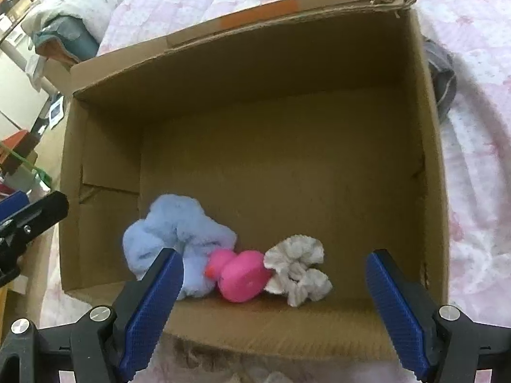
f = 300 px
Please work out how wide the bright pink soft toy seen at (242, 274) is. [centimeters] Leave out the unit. 4.1
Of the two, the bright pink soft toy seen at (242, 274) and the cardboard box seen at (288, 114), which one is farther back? cardboard box
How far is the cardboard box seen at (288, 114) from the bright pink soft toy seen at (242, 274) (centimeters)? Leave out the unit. 13.8
